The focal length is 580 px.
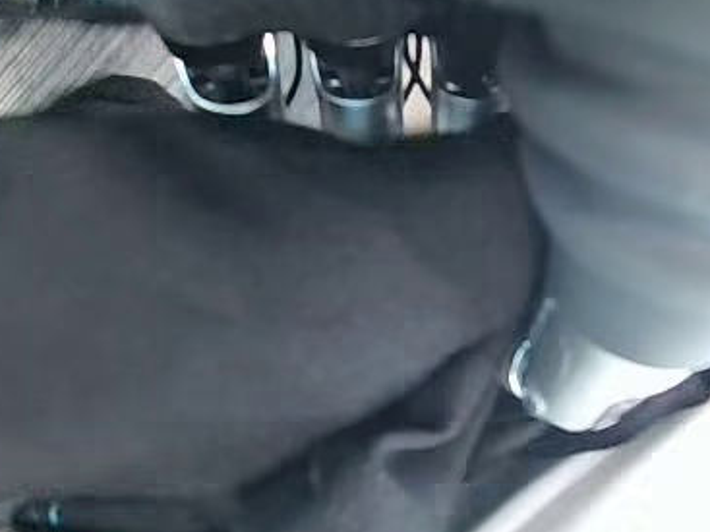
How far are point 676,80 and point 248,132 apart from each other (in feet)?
0.19

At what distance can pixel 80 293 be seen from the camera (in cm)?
8.0

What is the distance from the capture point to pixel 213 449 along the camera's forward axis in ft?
0.26

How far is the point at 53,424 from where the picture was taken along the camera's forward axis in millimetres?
75

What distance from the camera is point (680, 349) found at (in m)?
0.08

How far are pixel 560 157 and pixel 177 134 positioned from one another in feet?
0.17

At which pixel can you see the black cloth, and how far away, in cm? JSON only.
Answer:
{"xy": [173, 306], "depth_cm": 7.9}

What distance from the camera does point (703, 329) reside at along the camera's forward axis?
7.8 centimetres

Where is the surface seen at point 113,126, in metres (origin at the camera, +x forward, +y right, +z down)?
(0.086, -0.033, -0.019)

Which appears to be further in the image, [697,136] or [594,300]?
[594,300]

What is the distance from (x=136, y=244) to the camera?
8.0 cm

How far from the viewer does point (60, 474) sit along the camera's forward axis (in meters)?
0.08

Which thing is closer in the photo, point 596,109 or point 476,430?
point 596,109

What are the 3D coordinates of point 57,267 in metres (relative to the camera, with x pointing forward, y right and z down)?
(0.080, -0.038, 0.000)

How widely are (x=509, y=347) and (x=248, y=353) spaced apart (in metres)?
0.04

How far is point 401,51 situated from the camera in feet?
0.38

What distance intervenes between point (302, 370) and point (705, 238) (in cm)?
5.4
